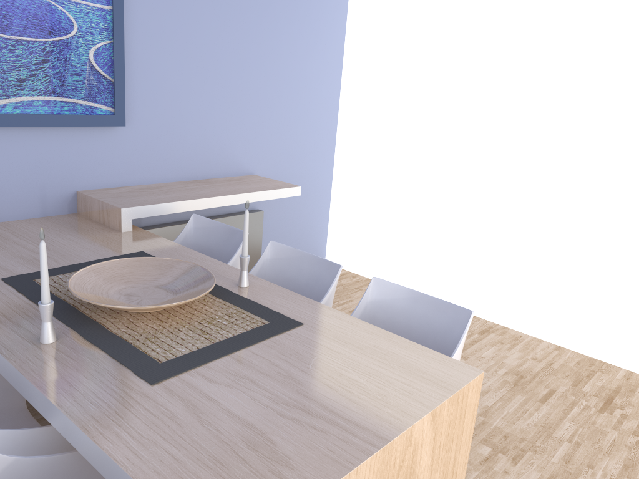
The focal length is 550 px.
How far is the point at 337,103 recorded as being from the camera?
175 inches

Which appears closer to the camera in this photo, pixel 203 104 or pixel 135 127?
pixel 135 127

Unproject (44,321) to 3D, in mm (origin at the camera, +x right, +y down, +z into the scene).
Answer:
(-798, 238, 1606)

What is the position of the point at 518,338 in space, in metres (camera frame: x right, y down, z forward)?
(1.31, 0.66, 3.64)

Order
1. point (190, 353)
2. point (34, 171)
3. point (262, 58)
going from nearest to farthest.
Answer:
point (190, 353), point (34, 171), point (262, 58)

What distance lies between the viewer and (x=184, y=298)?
6.30ft

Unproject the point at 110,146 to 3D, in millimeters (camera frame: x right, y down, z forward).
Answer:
(-1165, -517, 3089)

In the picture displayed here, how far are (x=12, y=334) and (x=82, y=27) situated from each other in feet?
5.74

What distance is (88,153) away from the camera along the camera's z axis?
9.85ft

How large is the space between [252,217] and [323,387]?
253cm

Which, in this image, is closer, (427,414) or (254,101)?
(427,414)

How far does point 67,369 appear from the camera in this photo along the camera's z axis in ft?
4.91

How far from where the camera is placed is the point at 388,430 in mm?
1350

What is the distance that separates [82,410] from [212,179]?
8.11ft

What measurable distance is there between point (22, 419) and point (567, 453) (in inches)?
87.7

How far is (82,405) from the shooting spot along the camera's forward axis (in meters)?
1.34

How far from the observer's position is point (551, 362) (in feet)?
11.0

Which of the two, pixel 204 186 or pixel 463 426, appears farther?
pixel 204 186

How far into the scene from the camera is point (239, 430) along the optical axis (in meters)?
1.30

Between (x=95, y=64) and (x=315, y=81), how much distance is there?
5.85ft

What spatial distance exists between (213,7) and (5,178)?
1566 mm

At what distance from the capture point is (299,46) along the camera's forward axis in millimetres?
3981

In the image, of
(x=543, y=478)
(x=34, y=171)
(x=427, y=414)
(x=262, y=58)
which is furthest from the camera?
(x=262, y=58)
